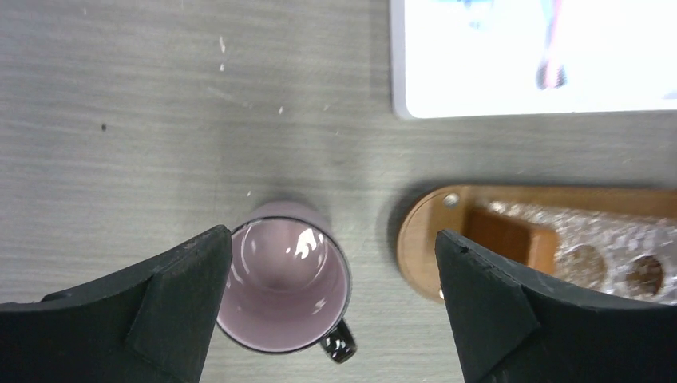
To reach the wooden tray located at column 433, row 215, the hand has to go right.
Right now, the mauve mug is 5.7 inches from the gripper tips.
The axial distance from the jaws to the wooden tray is 3.3 inches.
